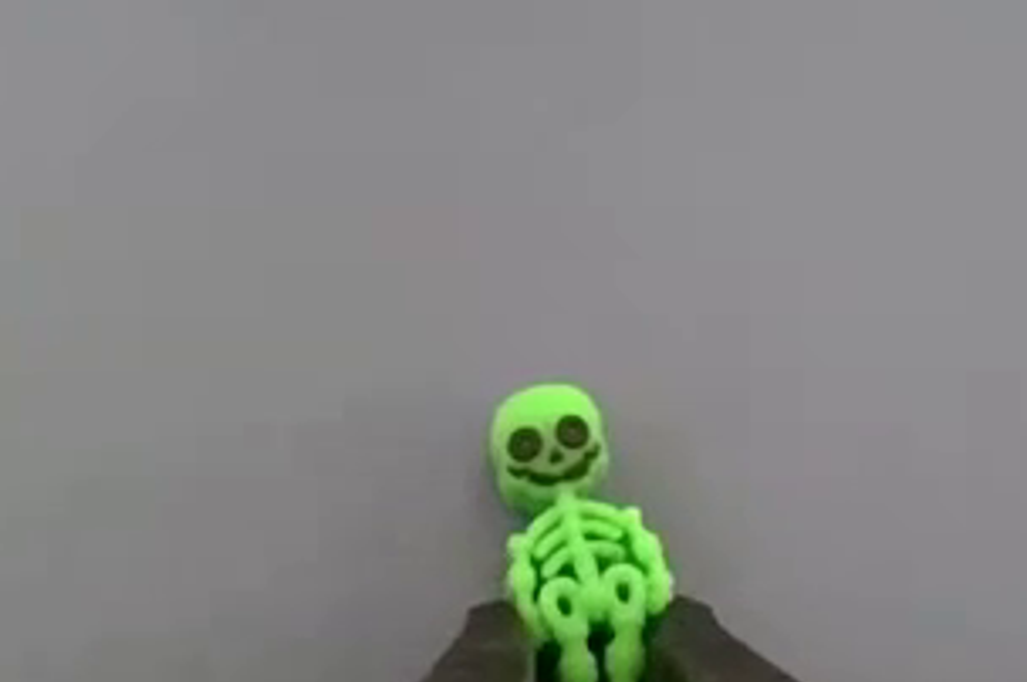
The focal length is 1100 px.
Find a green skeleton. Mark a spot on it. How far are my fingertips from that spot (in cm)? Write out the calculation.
Where the fingertips would meet: pixel (579, 670), depth ≈ 10.9 cm
Green skeleton: pixel (589, 579), depth ≈ 10.2 cm
Forward = object depth - fingertip depth = 10.2 - 10.9 = -0.7 cm
Right of the fingertips ≈ 0.0 cm
Down from the fingertips ≈ -1.0 cm
Distance = √(forward² + right² + down²) = √((-0.7)² + 0.0² + (-1.0)²) = 1.2 cm
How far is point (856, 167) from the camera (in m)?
0.13
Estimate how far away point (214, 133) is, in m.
0.13
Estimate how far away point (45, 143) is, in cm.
12.9
